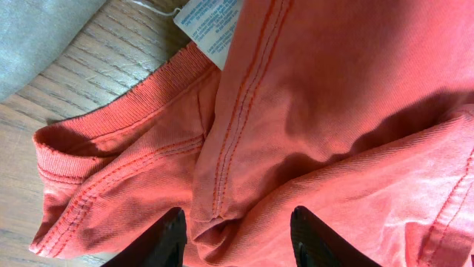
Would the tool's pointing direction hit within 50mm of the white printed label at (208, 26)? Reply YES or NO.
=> NO
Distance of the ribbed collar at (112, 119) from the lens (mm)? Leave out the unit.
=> 117
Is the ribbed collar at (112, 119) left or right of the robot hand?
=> left
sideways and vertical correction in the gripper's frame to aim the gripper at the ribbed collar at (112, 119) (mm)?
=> 61 left; 27 up
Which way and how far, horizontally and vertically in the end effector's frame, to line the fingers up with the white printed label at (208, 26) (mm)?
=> 13 left; 68 up
